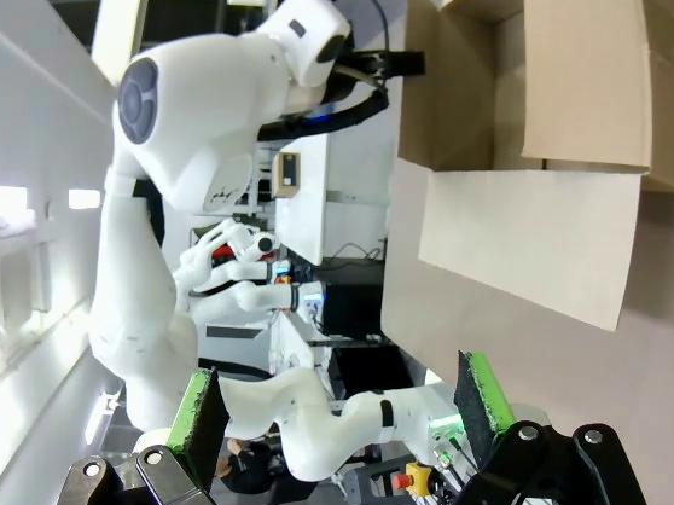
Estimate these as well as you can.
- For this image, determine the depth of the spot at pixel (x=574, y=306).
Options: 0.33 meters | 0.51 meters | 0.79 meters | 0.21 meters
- 0.33 meters
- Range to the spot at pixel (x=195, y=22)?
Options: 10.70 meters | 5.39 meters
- 5.39 meters
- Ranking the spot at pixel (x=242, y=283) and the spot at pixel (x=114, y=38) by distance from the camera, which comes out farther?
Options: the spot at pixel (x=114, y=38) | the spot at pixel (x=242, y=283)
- the spot at pixel (x=114, y=38)
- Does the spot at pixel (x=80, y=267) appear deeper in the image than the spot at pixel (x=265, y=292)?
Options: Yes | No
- Yes
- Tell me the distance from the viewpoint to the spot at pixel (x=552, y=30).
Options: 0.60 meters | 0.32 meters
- 0.32 meters
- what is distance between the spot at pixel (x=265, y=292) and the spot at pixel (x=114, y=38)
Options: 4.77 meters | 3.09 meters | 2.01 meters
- 4.77 meters
